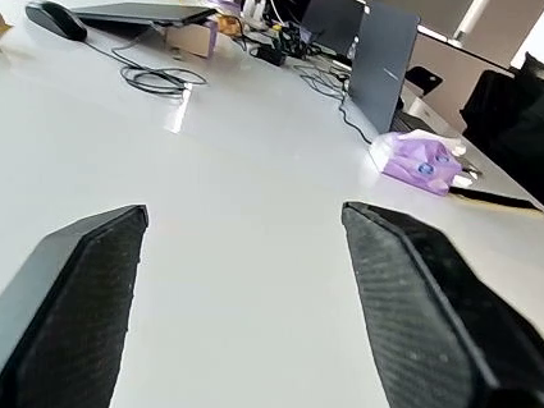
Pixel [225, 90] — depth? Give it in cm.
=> About 70.1 centimeters.
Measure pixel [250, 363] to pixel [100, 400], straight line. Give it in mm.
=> Somewhere around 186 millimeters.
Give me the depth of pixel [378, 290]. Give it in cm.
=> Close to 8.4 centimeters.
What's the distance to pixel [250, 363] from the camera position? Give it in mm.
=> I'd say 247 millimeters.
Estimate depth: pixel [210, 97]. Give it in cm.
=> The depth is 63.6 centimeters.
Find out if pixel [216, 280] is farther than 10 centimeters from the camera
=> yes
